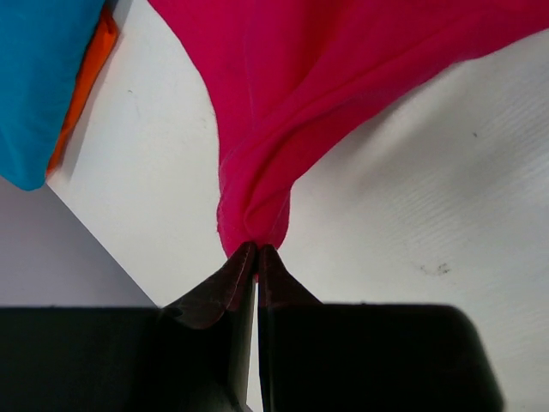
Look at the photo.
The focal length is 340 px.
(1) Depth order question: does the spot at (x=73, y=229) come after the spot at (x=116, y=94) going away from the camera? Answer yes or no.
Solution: yes
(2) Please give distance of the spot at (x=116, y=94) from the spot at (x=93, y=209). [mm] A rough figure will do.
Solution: My estimate is 144 mm.
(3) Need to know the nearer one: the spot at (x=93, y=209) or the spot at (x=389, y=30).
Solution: It looks like the spot at (x=389, y=30) is nearer.
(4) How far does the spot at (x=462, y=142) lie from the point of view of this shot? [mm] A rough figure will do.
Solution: The depth is 176 mm.
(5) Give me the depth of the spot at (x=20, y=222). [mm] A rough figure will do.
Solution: It's about 405 mm away.
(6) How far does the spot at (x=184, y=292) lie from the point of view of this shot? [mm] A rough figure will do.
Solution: It's roughly 350 mm from the lens.
